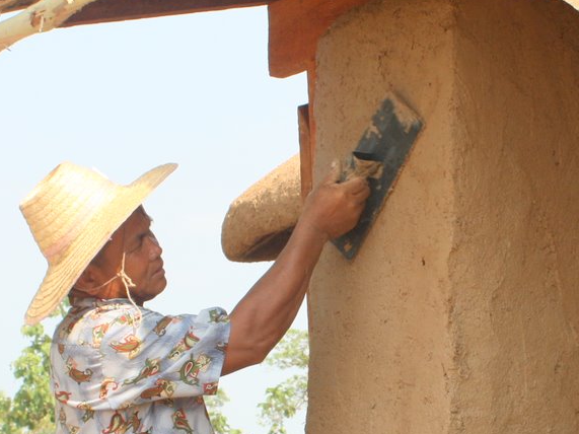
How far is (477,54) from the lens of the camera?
3.16 meters

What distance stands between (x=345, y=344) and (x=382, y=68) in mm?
607

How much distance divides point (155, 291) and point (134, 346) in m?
0.30

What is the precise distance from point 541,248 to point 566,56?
461 mm

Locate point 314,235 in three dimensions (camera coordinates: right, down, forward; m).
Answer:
(0.05, 0.04, 3.16)

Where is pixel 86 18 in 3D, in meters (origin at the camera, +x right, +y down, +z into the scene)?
(-0.49, -0.48, 3.81)

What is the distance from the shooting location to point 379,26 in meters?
3.36

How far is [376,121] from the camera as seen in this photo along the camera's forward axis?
3289 mm

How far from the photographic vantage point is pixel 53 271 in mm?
3255

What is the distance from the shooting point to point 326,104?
3527mm

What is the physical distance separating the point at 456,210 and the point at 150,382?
0.70 metres

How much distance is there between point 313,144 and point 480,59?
0.71 meters

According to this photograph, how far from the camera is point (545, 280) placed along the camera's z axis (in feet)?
10.3

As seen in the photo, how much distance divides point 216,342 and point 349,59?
77 cm

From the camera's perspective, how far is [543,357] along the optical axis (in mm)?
3100

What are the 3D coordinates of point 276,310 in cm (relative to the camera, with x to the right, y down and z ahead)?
(-3, 19, 305)

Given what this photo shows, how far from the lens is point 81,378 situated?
310 cm

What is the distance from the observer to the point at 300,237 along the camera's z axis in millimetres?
3126
